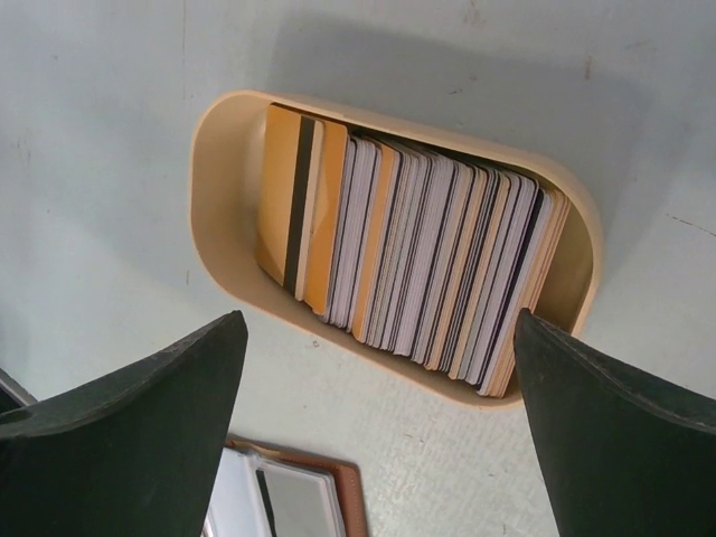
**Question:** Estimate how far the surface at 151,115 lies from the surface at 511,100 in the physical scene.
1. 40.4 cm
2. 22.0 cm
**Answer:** 2

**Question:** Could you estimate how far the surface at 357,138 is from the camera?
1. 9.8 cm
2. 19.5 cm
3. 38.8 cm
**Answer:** 2

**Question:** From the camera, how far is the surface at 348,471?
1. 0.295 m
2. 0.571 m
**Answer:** 1

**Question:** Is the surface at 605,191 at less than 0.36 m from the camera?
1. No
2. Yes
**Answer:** 2

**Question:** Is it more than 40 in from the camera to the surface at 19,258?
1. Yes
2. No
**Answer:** 2

